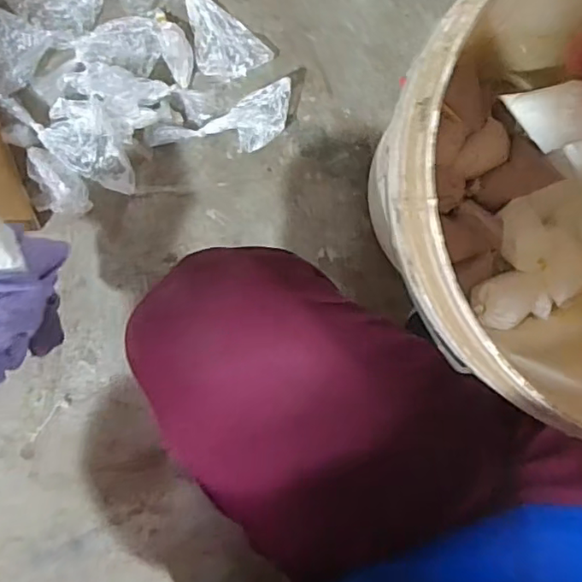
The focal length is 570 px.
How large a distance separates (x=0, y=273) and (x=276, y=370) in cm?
23.1

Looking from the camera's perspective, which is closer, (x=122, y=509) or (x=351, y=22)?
(x=351, y=22)

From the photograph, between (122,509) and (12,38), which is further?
(122,509)

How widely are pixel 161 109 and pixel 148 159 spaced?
0.058 meters

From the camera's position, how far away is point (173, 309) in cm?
38.4

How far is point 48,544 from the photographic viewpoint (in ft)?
2.269

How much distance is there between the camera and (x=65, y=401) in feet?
2.212

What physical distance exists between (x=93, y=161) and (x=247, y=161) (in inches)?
6.39

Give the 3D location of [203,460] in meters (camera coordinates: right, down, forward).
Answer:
(-0.052, 0.099, 0.399)

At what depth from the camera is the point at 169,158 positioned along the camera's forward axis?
0.643 meters

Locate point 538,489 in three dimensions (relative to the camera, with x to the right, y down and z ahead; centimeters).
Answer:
(16.7, 12.6, 40.5)

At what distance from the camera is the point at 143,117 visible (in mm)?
619

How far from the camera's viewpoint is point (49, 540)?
691mm

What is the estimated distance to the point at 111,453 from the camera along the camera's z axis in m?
0.669

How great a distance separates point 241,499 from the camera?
1.316 feet

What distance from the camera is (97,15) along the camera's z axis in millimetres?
620

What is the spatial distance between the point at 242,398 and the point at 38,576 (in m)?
0.447

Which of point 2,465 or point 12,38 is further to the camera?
point 2,465

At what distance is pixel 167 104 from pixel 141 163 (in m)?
0.072

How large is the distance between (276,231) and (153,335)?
0.292m

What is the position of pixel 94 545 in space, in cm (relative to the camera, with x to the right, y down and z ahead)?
(-19.9, 25.0, 69.2)
